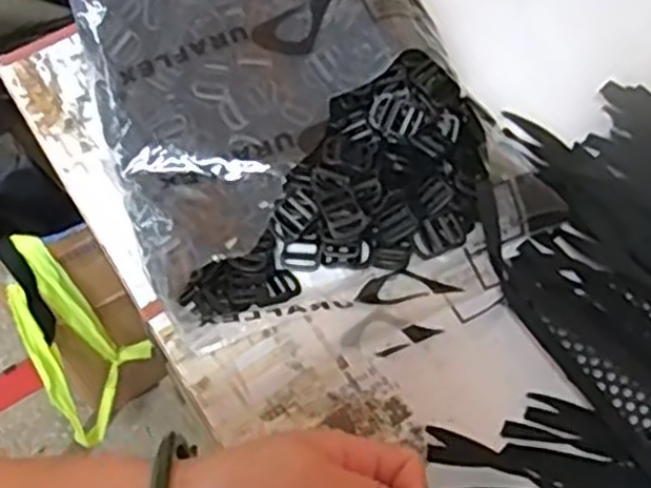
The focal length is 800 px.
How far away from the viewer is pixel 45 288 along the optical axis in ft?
2.803

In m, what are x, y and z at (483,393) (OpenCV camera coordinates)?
(0.099, 0.094, 0.505)

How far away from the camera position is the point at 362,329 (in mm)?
521

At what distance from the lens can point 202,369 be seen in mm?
511

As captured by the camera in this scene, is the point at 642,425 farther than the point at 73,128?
No

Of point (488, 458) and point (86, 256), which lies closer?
point (488, 458)

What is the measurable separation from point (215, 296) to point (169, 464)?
185 mm

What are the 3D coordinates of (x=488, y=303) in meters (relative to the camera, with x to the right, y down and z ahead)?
(0.107, 0.039, 0.529)

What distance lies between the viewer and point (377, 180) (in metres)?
0.547

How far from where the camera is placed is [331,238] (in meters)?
0.536

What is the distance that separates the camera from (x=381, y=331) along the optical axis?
0.522 metres

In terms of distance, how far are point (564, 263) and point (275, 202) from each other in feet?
0.659

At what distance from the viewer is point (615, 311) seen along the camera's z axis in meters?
0.516

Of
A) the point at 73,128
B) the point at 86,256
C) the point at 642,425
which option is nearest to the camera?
the point at 642,425

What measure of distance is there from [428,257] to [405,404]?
0.098 meters

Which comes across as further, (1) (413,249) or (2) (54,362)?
(2) (54,362)

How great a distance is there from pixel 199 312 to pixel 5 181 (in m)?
0.600

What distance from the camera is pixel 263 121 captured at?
565 mm

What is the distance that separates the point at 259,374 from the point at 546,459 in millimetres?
182

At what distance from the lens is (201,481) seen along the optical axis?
1.114 feet

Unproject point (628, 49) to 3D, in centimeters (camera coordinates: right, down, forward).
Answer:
(24.4, -15.7, 65.0)

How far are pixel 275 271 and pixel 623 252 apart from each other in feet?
0.763

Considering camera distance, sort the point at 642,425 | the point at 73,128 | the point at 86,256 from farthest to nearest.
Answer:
the point at 86,256, the point at 73,128, the point at 642,425
